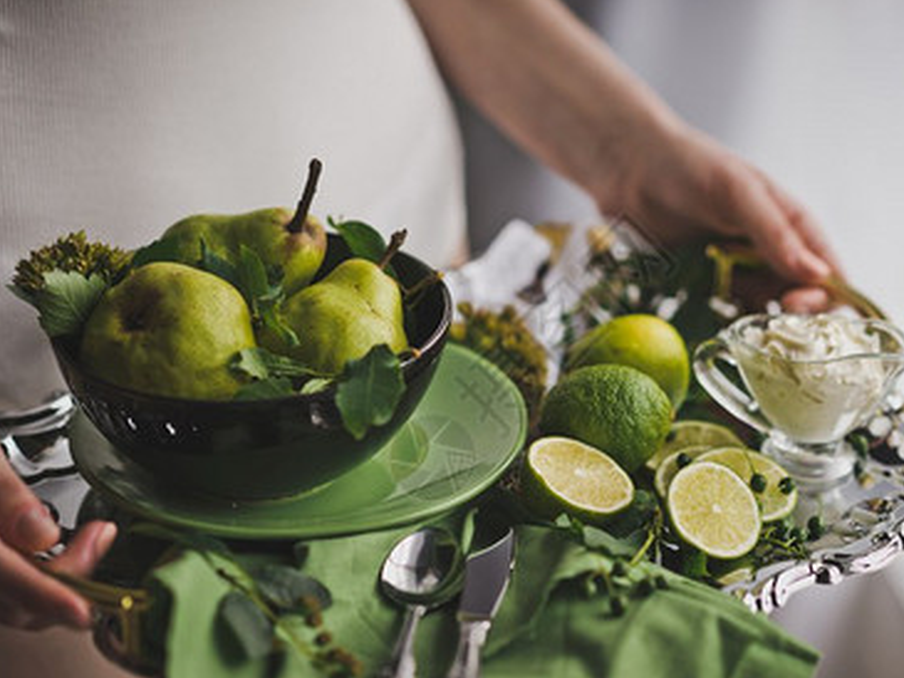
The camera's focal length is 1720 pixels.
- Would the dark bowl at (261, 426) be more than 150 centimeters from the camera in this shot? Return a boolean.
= False
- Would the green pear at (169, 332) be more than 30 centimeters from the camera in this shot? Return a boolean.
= True
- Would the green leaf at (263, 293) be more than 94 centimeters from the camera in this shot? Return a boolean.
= False
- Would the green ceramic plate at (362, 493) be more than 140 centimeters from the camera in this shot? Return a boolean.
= False
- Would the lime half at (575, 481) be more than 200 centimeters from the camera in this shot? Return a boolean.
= False
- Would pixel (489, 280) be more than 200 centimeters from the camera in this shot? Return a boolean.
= False
